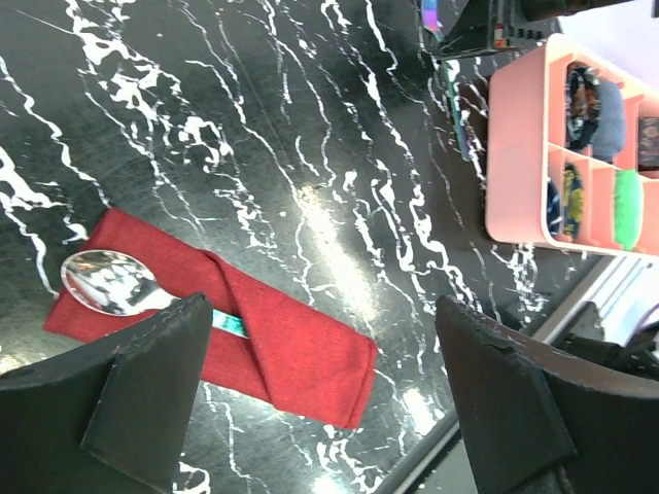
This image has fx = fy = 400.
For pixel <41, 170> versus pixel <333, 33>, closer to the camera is pixel <41, 170>.
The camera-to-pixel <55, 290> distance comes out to 275mm.
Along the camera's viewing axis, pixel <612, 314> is 644mm out.
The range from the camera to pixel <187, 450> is 317mm.
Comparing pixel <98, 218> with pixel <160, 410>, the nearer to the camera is pixel <160, 410>.
